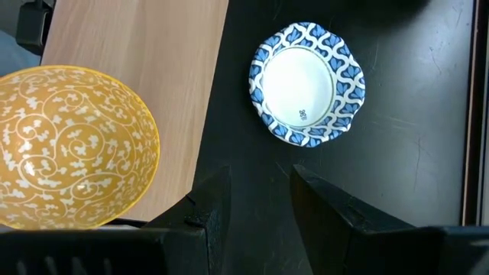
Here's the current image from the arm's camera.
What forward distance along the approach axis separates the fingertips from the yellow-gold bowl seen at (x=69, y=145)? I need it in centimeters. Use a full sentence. For the fingertips to be even with the yellow-gold bowl seen at (x=69, y=145), the arm must advance 9.7 cm.
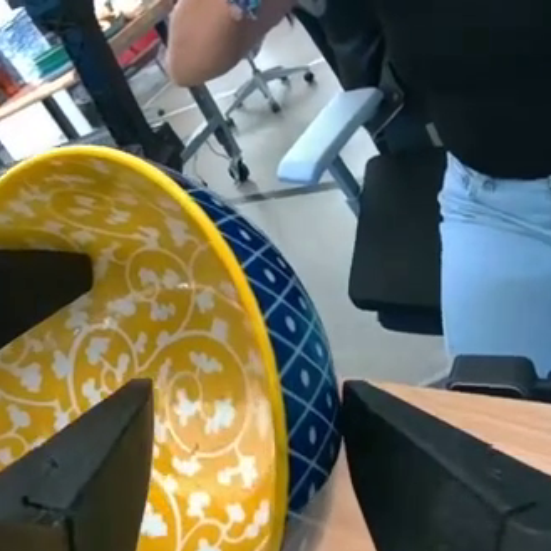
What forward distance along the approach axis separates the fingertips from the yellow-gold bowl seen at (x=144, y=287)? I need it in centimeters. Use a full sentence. For the fingertips to be even with the yellow-gold bowl seen at (x=144, y=287), the arm must advance 5.5 cm.
